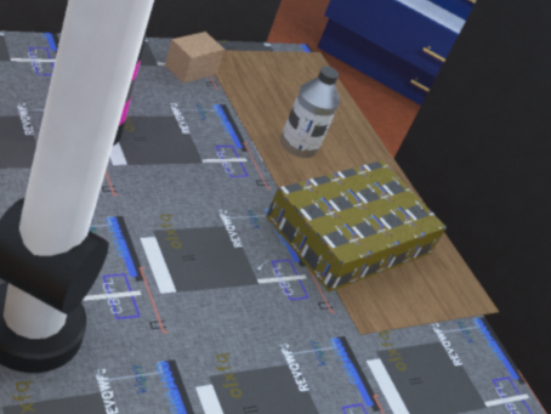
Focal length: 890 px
1. How far away from the viewer does the box at (194, 57) sit?
Roughly 149 cm from the viewpoint.
2. I'd like the distance from the camera to the bottle at (311, 114).
141 cm from the camera.
3. How far from the camera would you say the point at (272, 193) is?
It's roughly 138 cm from the lens.
